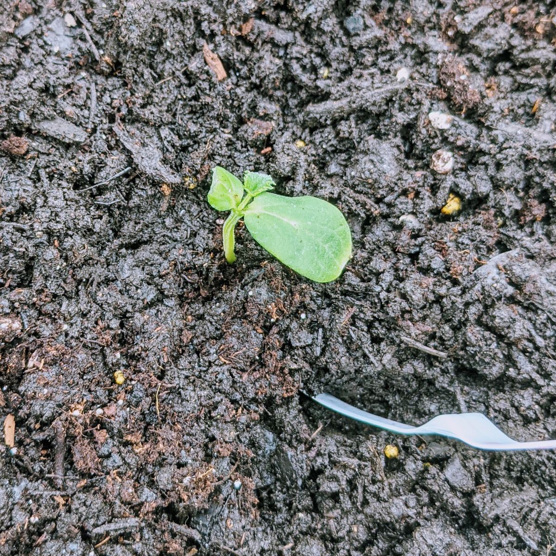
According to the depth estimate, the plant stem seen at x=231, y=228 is 15.8 centimeters from the camera.
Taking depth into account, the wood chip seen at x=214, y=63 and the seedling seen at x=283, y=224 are 6.4 centimeters apart.
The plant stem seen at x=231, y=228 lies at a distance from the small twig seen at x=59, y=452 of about 8.2 centimeters.
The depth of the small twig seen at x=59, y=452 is 14.4 centimeters.
